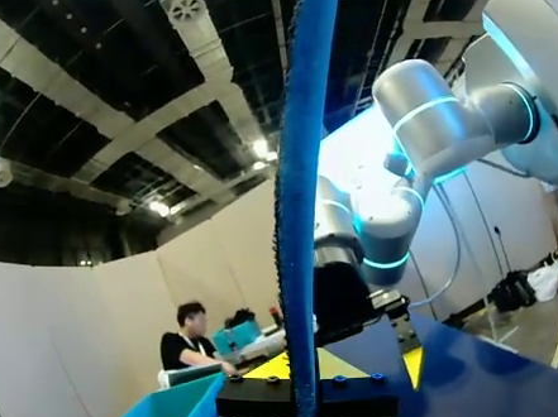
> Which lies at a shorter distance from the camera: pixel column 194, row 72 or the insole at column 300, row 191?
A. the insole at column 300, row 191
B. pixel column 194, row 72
A.
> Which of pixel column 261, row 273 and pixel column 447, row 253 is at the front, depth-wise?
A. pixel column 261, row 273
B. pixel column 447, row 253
B.
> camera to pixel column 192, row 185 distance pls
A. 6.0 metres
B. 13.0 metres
A.
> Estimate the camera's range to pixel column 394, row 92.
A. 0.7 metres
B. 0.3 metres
B.
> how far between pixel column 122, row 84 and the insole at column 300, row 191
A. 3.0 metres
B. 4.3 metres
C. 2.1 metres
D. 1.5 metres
B.
